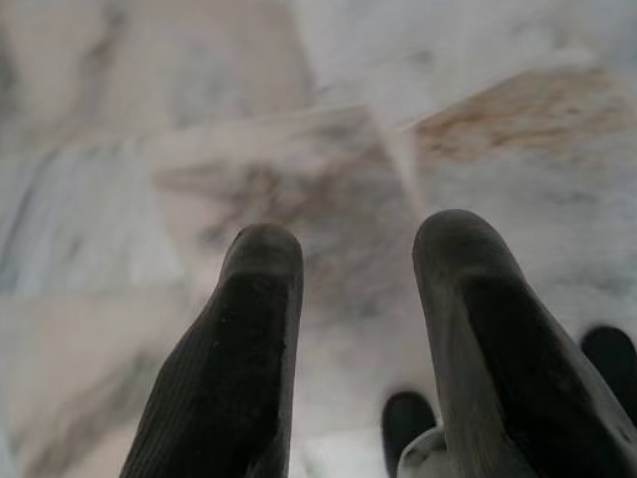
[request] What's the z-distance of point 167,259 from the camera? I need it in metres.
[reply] Approx. 0.692 m.
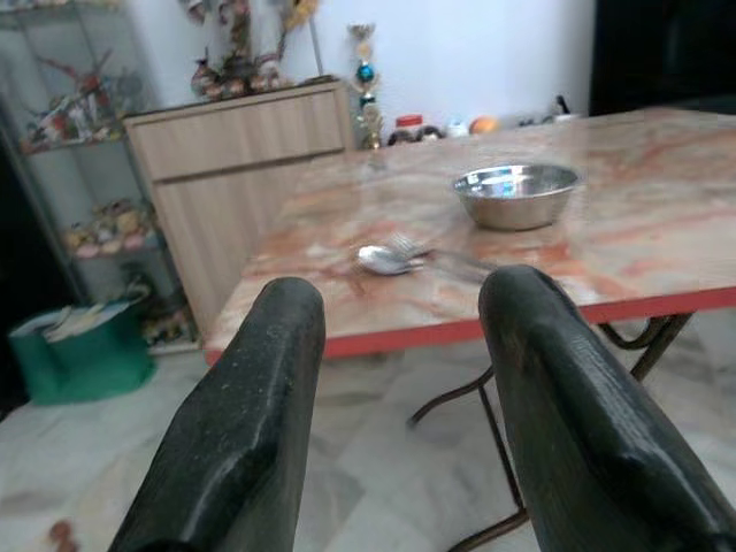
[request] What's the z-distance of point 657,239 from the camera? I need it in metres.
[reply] Approx. 0.436 m.
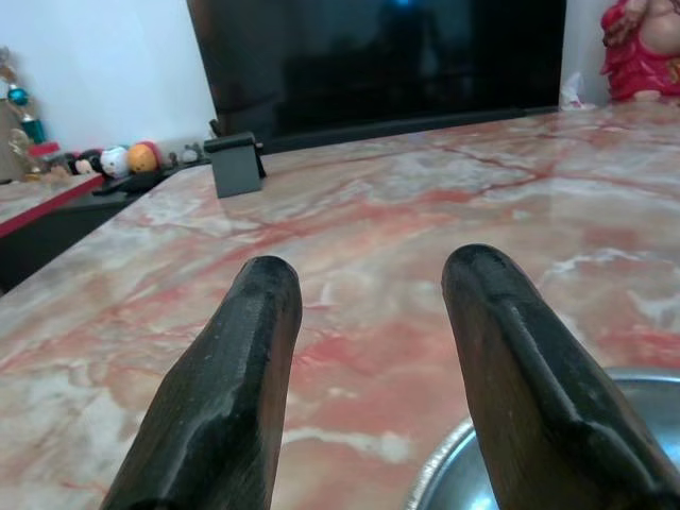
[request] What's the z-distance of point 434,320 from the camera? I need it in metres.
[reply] Approx. 0.284 m.
